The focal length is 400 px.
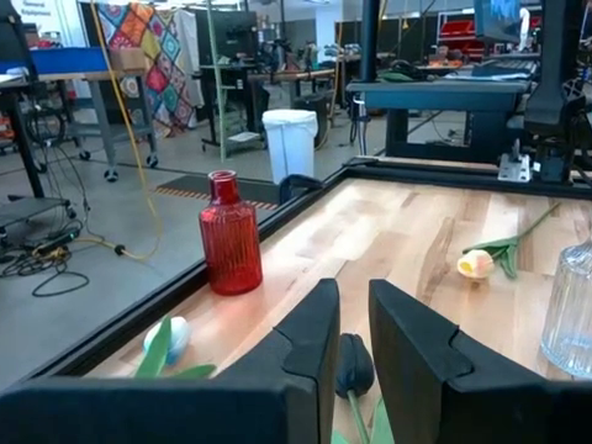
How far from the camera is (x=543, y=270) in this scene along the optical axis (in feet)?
1.42

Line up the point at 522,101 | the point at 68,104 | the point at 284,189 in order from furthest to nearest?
1. the point at 68,104
2. the point at 522,101
3. the point at 284,189

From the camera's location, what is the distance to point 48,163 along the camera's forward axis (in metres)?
3.96

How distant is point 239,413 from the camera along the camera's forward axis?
0.117 feet

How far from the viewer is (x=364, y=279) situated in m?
0.44

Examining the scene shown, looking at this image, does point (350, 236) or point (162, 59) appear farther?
point (162, 59)

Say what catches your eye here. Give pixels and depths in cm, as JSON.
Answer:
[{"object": "red vase", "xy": [230, 233], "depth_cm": 40.8}]

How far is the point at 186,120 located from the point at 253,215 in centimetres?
523.0

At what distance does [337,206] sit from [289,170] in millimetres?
2653

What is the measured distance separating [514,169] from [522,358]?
1.606 ft

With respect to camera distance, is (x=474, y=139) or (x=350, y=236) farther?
(x=474, y=139)

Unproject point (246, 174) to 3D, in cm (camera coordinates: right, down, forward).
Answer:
(-44.9, -43.3, 368.2)

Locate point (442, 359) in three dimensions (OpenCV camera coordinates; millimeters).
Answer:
(24, 22, 63)

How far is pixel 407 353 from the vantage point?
73 mm

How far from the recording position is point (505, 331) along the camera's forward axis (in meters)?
0.35

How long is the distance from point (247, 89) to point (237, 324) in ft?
14.10

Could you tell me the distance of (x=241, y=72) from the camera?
4.29 metres

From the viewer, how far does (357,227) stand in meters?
0.57
